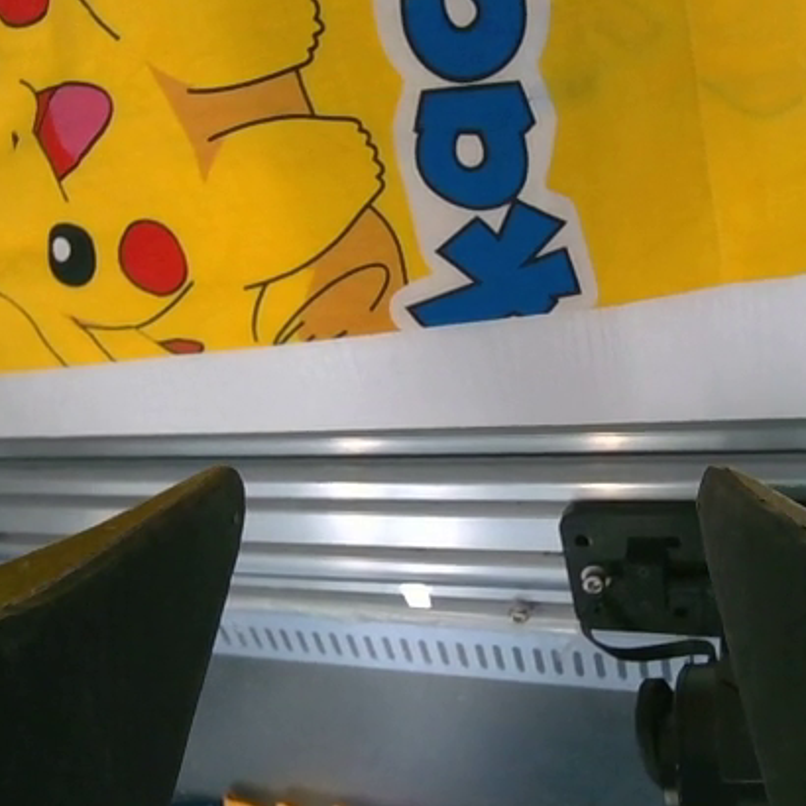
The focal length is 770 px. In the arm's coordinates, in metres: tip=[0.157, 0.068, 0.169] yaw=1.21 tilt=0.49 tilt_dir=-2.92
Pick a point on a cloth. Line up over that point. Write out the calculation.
Cloth: pixel (685, 126)
Spot straight below the gripper: (593, 235)
Gap right in the picture ~ 0.028 m
Gap up in the picture ~ 0.041 m
Picture right, in the arm's axes = (cos(yaw), sin(yaw)) = (cos(1.21), sin(1.21)) = (0.353, 0.936)
Picture up, in the arm's axes = (-sin(yaw), cos(yaw)) = (-0.936, 0.353)
Move = gap right * picture right + gap up * picture up = 0.028 * (0.353, 0.936) + 0.041 * (-0.936, 0.353) = (-0.028, 0.041) m
Goal = tip + move = (0.157, 0.068) + (-0.028, 0.041) = (0.129, 0.109) m
Distance to move = sqrt((-0.028)**2 + 0.041**2) = 0.050 m
Lined up already (within 0.02 m)? 0.050 >= 0.02, so no
